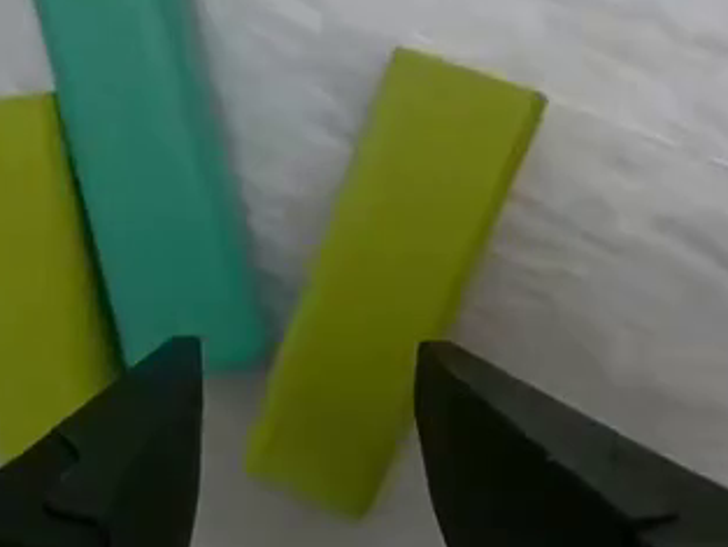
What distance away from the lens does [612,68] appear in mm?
135

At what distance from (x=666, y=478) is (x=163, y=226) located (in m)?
0.089

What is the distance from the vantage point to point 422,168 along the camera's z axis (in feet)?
0.398

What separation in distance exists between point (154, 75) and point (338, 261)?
45 mm

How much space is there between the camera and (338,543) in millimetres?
156

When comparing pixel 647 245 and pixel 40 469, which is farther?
pixel 647 245

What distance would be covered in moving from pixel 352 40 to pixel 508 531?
0.089 m

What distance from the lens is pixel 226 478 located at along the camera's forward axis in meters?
0.156

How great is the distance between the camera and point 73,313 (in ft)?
0.438

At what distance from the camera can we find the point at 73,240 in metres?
0.132

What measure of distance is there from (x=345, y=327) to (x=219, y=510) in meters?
0.057

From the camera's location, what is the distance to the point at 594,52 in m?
0.134

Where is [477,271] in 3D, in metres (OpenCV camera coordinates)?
(0.020, -0.001, 0.143)

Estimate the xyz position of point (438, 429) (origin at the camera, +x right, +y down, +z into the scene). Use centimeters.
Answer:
(1.0, 2.1, 10.8)

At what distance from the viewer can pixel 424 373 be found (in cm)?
11.4

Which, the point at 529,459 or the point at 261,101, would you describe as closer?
the point at 529,459

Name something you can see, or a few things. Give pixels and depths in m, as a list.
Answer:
- teal block [143, 136]: 0.127 m

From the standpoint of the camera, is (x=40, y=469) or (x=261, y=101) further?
(x=261, y=101)
